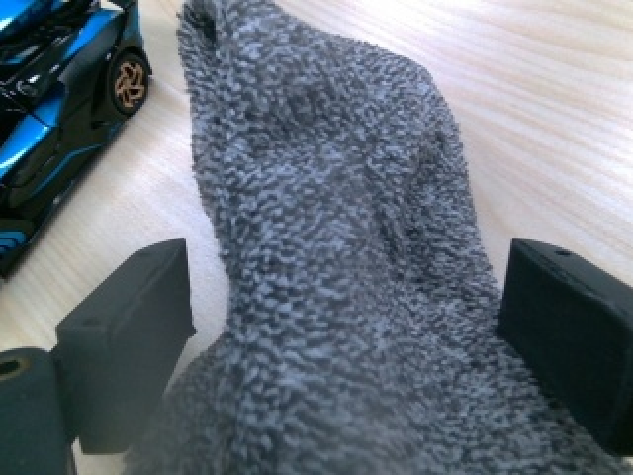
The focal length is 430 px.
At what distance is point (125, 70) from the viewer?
0.15 m

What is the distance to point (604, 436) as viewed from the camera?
68mm

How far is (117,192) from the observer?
0.15 m

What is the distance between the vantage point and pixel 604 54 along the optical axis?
175 millimetres

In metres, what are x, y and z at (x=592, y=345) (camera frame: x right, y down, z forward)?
(0.045, 0.018, 0.071)

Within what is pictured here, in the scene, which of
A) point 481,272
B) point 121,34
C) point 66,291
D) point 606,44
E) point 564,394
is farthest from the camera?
point 606,44

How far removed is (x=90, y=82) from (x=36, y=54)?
18 mm

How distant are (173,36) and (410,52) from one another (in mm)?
104

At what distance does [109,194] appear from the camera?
0.480 ft

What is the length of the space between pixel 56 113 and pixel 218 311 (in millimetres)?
83

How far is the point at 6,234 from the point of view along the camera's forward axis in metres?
0.13

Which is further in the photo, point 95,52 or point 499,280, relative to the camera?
point 95,52

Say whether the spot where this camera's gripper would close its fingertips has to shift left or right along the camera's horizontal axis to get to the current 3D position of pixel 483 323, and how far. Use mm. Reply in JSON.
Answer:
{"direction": "right", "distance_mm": 30}

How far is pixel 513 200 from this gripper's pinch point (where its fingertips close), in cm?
6.7

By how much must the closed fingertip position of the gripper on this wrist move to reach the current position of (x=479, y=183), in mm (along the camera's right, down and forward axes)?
(48, -25, 32)

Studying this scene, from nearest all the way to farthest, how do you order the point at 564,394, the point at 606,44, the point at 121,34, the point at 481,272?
the point at 564,394, the point at 481,272, the point at 121,34, the point at 606,44

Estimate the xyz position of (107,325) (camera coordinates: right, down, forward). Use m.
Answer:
(-0.031, 0.013, 0.062)

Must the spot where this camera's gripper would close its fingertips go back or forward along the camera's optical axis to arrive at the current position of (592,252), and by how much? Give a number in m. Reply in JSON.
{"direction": "forward", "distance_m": 0.018}

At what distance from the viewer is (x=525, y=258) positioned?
8.6 cm

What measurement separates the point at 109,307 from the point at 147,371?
0.047 ft

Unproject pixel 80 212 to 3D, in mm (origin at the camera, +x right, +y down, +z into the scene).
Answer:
(-80, -8, 143)

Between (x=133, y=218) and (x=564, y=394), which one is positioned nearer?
(x=564, y=394)

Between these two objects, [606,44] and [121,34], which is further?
[606,44]

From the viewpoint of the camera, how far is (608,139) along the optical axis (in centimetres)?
15.3

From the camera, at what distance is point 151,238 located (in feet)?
0.45

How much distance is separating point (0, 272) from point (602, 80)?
0.729ft

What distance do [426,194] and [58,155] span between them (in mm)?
116
